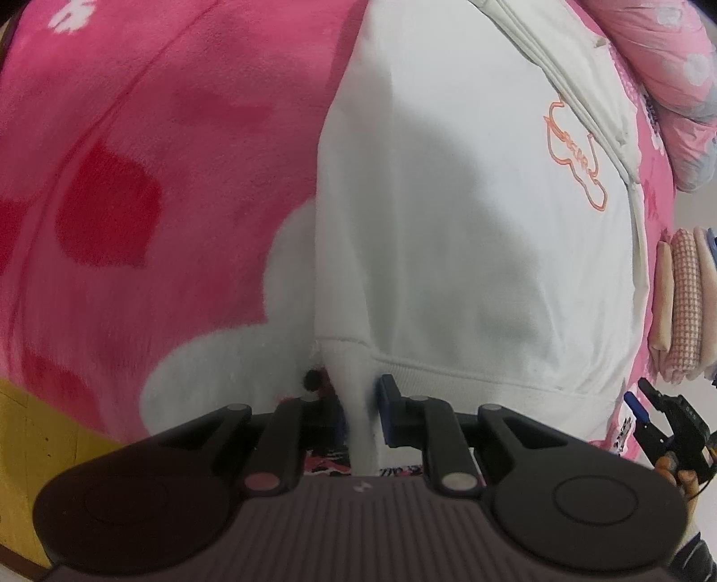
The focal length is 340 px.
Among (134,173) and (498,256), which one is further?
(498,256)

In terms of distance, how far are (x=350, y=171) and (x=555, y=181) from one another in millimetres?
161

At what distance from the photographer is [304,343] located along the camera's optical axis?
0.465 feet

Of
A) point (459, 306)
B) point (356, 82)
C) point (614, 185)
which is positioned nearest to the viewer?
point (356, 82)

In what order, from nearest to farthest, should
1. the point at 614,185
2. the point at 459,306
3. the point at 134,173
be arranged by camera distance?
the point at 134,173 → the point at 459,306 → the point at 614,185

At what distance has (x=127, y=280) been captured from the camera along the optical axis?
0.357 ft

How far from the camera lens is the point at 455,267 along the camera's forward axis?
6.49 inches

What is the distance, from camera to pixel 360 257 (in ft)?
0.459

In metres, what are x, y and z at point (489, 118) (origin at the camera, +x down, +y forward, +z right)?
(-0.117, 0.162, 0.075)

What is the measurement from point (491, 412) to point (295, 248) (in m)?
0.095

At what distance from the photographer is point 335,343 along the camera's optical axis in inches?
5.24

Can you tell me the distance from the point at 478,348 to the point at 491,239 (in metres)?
0.060

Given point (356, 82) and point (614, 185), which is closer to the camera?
point (356, 82)

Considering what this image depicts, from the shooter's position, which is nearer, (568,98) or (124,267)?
(124,267)

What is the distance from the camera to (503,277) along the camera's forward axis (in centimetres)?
17.7

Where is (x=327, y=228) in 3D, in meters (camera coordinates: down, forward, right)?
(-0.036, 0.131, -0.013)

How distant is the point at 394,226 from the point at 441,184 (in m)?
0.037

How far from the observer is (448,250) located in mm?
162

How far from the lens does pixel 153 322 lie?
0.115m

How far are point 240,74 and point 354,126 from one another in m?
0.055

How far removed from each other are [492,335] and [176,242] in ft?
0.543

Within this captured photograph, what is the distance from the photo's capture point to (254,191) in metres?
0.123

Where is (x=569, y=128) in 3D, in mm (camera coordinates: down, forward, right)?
(-158, 207, 174)
